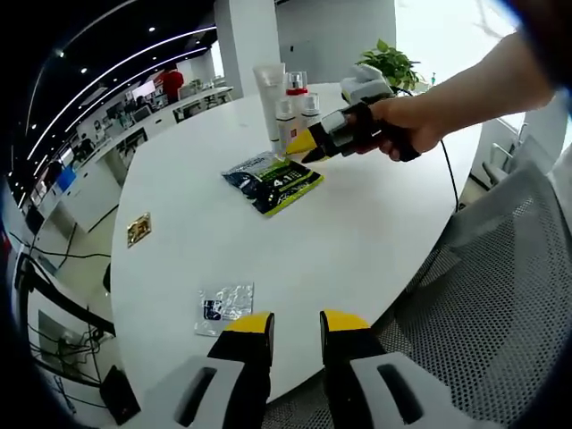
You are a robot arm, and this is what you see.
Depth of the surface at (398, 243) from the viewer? 0.209 m
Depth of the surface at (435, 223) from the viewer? 0.221 m
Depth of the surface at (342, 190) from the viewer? 0.276 m
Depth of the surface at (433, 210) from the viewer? 0.238 m
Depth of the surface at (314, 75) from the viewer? 2.391 m
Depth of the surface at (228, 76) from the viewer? 2.079 m
